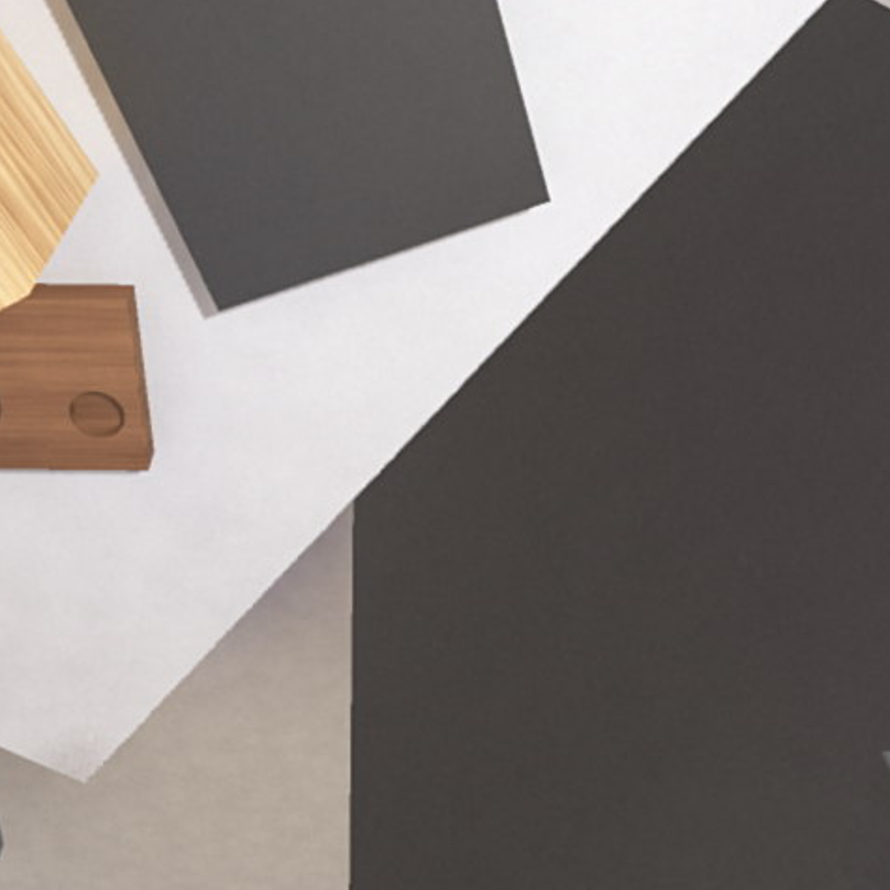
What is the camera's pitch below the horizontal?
55°.
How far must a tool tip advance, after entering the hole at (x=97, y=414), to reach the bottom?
1 cm.
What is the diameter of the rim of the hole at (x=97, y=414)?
3 cm.
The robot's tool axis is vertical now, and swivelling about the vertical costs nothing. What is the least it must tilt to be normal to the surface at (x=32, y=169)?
90°.
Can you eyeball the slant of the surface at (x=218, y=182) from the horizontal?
0°.
